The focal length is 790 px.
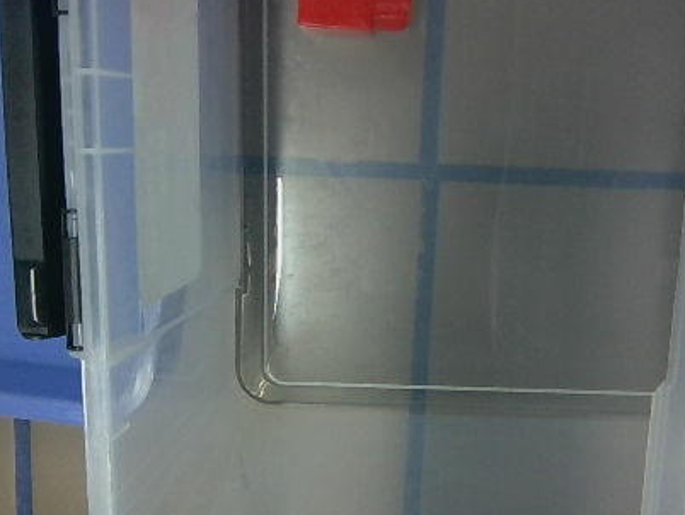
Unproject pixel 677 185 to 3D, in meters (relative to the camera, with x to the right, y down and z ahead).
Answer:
(0.186, -0.040, 0.438)

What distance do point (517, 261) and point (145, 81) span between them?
234 mm

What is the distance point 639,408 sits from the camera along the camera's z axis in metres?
0.459

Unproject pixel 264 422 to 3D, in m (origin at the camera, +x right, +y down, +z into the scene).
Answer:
(-0.046, 0.098, 0.472)

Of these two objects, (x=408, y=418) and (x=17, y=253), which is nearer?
(x=17, y=253)

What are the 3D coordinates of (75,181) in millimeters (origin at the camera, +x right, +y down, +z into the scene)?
(-97, -27, 287)

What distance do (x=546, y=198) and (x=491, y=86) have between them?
2.74 inches

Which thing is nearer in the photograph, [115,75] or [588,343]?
[115,75]

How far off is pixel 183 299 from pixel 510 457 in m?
0.224

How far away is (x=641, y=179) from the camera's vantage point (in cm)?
43.9

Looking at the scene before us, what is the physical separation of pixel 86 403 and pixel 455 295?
22.6 centimetres

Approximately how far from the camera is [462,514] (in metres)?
0.475

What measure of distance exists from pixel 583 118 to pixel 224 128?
196 mm

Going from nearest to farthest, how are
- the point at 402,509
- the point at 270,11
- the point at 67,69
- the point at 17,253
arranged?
1. the point at 67,69
2. the point at 17,253
3. the point at 270,11
4. the point at 402,509

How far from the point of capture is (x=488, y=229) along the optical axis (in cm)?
44.7

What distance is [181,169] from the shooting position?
13.99 inches

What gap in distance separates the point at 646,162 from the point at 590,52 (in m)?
0.068

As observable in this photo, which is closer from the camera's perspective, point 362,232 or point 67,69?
point 67,69

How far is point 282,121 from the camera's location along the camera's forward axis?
0.443m

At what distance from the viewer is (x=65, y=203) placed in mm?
312

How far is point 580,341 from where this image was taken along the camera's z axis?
45.5cm

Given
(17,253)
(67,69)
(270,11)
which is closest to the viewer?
(67,69)

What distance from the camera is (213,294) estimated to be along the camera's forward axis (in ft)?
1.365
